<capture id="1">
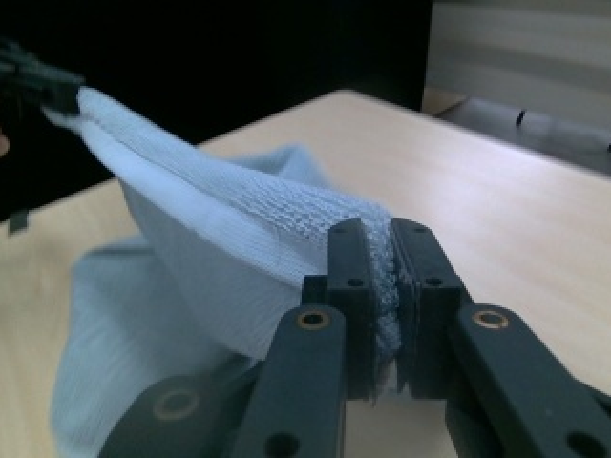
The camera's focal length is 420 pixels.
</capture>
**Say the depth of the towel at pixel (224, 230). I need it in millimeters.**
About 138mm

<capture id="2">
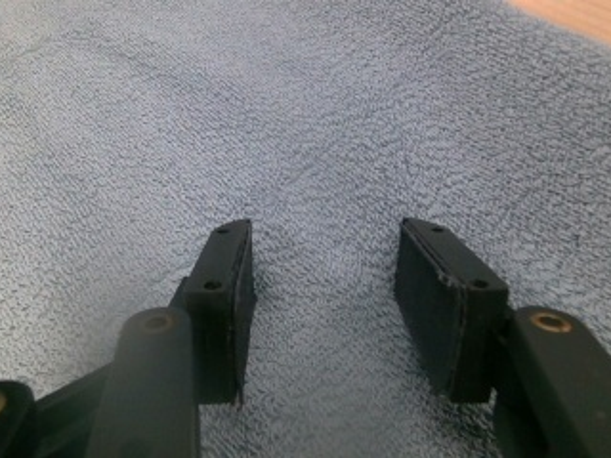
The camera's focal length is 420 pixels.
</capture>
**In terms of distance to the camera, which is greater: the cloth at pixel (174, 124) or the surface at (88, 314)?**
The cloth at pixel (174, 124)

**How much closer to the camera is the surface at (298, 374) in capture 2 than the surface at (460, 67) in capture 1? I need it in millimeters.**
1560mm

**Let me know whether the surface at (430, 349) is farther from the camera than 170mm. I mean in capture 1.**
No

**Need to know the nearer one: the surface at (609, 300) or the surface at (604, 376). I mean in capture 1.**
The surface at (604, 376)

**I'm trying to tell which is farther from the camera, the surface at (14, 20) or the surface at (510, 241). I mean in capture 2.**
The surface at (14, 20)

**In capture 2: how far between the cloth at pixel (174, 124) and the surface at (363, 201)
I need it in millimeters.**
About 81mm

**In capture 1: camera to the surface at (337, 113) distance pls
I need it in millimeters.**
About 660mm

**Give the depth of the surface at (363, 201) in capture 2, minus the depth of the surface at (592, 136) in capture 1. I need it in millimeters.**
-1612mm

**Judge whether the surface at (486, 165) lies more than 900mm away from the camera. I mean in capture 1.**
No

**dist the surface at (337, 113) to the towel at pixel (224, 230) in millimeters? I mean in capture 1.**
About 560mm

